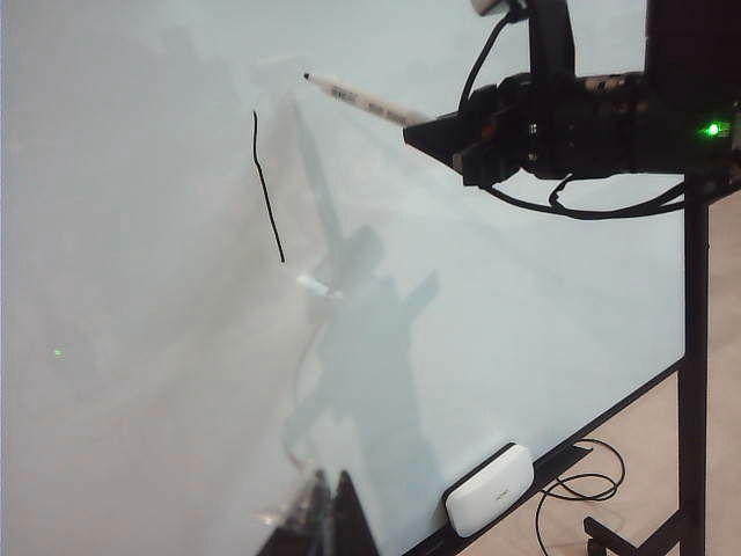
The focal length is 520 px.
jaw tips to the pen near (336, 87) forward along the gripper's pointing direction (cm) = 42
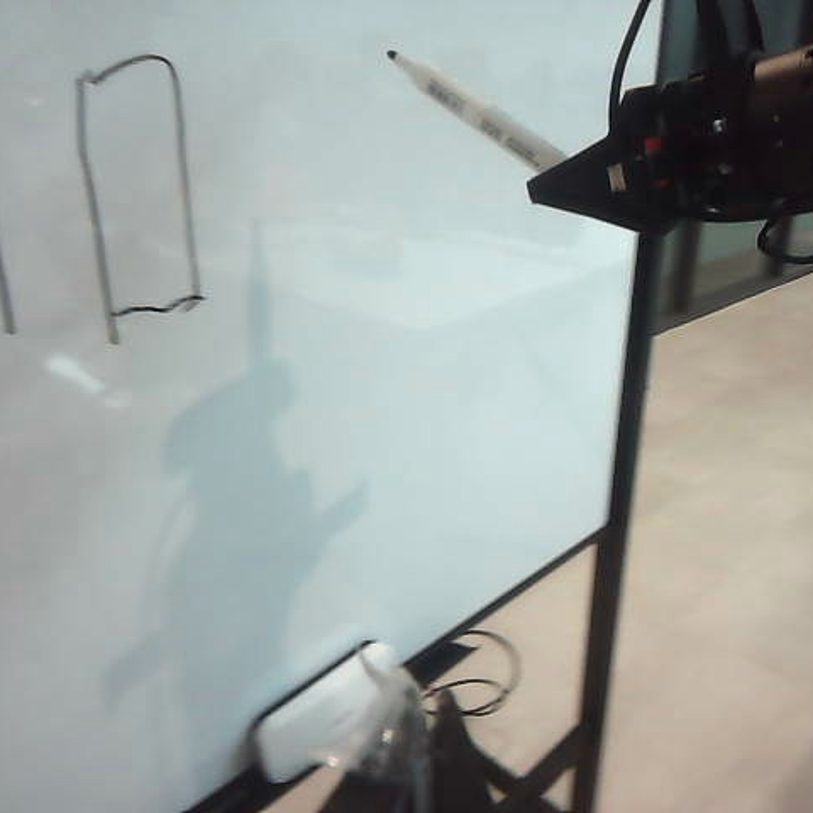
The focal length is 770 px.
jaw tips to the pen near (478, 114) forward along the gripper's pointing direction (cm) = 34
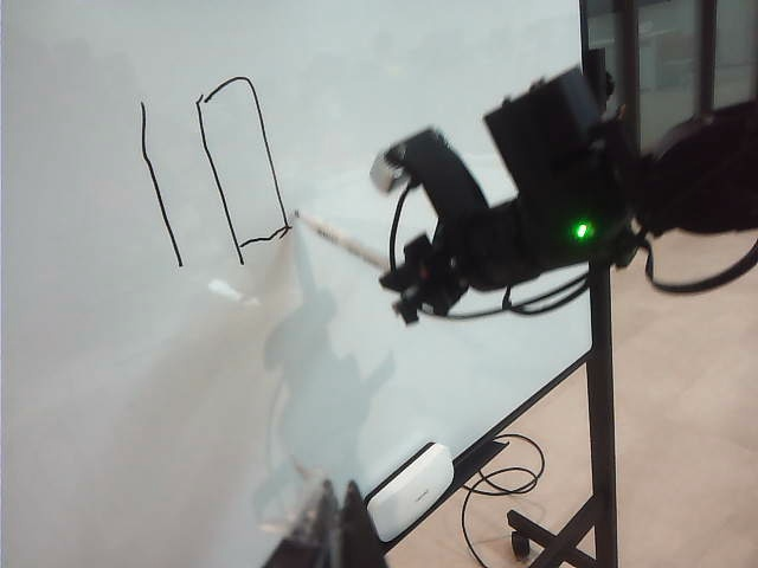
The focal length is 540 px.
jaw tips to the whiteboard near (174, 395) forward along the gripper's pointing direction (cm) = 29
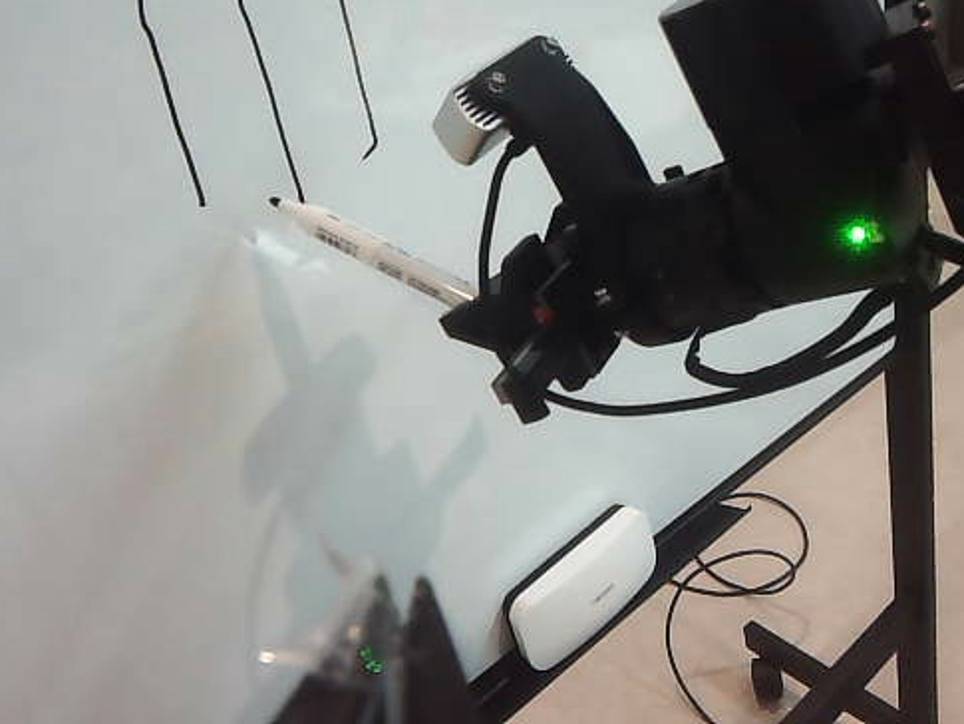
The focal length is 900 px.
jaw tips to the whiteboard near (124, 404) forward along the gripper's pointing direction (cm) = 29
